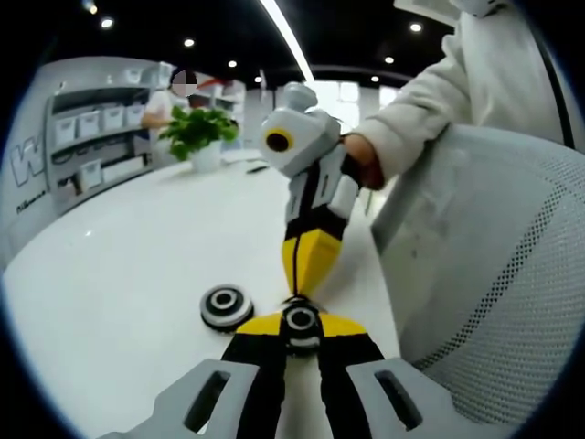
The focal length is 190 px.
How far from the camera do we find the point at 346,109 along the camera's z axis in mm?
4088

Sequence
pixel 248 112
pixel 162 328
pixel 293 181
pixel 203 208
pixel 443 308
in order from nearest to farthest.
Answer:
1. pixel 162 328
2. pixel 443 308
3. pixel 293 181
4. pixel 203 208
5. pixel 248 112

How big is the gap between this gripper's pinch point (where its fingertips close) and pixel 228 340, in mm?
61

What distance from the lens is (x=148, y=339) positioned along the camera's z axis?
0.337 ft

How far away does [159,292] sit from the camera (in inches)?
6.02

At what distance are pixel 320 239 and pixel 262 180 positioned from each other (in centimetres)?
44.4

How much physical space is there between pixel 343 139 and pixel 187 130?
2.296 feet

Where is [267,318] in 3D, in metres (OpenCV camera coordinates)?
(-0.016, 0.051, 0.097)

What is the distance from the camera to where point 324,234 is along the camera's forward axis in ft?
0.46

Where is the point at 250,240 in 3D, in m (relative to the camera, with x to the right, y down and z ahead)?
(-0.061, 0.021, 0.249)

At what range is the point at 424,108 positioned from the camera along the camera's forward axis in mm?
188

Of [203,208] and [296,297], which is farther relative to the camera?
[203,208]

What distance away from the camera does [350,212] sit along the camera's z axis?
0.495 feet

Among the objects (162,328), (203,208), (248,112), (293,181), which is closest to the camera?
(162,328)

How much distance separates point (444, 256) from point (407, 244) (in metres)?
0.07

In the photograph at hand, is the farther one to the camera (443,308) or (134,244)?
(134,244)

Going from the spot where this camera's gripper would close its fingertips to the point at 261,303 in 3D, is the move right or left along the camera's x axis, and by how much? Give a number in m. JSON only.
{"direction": "left", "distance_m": 0.034}

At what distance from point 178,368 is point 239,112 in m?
4.51

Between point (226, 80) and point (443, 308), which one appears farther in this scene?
point (226, 80)

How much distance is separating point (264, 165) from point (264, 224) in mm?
564

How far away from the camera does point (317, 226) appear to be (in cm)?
14.6

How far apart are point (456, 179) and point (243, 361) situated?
0.824ft

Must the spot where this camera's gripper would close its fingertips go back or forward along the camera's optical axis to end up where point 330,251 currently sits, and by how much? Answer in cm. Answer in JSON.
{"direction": "forward", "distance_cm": 2.6}

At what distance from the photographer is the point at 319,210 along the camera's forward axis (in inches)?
5.93

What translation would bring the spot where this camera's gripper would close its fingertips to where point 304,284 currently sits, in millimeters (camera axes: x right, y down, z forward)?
(2, -16, 20)

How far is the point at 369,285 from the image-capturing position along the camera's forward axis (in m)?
0.17

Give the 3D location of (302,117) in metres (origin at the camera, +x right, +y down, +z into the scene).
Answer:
(0.004, -0.095, 0.155)
